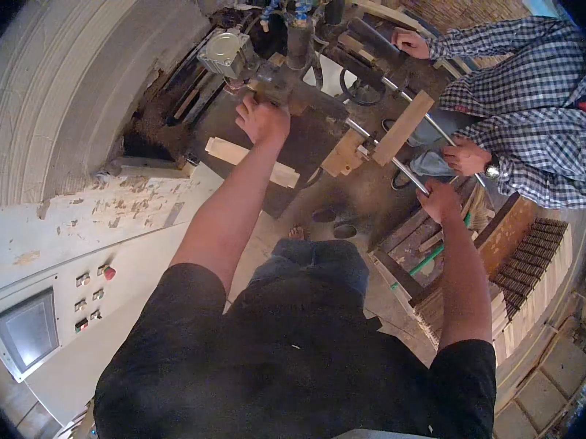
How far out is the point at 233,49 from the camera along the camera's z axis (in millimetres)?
312

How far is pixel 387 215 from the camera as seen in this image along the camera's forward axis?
4.132 feet

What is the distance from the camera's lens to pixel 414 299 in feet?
2.180

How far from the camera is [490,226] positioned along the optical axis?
58.3cm

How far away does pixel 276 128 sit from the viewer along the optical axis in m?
0.439

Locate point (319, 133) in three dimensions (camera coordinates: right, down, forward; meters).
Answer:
(0.062, -0.202, 0.497)

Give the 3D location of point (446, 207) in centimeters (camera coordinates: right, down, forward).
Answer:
(33.9, -2.7, 41.4)

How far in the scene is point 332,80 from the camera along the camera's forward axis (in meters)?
1.089

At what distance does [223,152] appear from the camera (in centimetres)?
50.8

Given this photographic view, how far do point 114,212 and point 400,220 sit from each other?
4.448ft

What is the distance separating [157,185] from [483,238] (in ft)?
3.375

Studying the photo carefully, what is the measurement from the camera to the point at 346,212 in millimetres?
1299

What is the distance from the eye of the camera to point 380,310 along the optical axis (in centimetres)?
145.8

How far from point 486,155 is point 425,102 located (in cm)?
26.2

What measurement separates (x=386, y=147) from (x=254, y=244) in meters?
1.035

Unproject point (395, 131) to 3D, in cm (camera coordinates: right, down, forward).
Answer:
(23.5, -20.4, 45.2)
